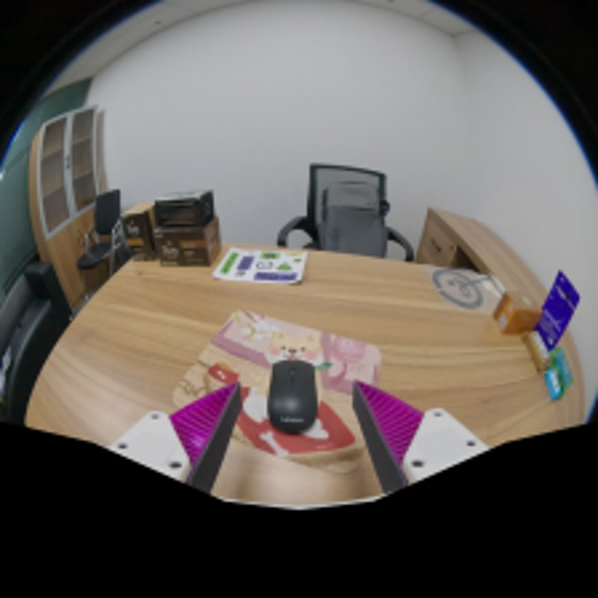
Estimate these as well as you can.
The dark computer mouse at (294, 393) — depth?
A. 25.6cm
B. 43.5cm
A
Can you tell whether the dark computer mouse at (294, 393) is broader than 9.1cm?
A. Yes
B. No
B
